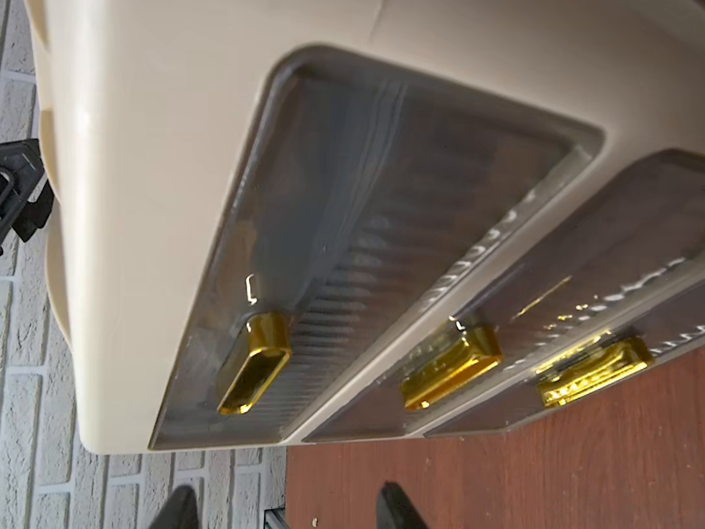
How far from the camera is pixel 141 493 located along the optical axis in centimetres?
57.8

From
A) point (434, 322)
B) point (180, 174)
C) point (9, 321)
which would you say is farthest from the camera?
point (9, 321)

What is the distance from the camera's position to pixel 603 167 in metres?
0.088

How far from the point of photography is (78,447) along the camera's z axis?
54.1cm

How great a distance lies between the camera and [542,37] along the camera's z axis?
2.83 inches

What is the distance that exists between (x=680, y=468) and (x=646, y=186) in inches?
7.11

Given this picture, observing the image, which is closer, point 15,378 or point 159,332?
point 159,332

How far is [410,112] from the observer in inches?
2.81

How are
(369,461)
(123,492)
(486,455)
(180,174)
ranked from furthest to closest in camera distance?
(123,492) → (369,461) → (486,455) → (180,174)

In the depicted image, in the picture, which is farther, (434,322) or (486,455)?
(486,455)

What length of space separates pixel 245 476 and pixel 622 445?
0.554 m

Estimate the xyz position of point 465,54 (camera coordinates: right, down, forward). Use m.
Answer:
(0.016, -0.029, 0.068)

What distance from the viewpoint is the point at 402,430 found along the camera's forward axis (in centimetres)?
18.1

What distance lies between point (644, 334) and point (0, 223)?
30.1cm

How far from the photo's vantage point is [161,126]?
6.2 cm

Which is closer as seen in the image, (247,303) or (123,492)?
(247,303)

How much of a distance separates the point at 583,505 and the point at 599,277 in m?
0.186

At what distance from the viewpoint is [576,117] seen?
0.080 m

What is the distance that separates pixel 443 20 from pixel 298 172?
0.030 meters

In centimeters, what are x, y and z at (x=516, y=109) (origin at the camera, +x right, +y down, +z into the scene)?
(2.6, -2.4, 7.6)

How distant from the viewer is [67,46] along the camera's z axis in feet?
0.180

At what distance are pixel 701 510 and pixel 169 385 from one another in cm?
23.1

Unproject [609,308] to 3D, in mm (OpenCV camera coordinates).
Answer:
(73, 12, 137)
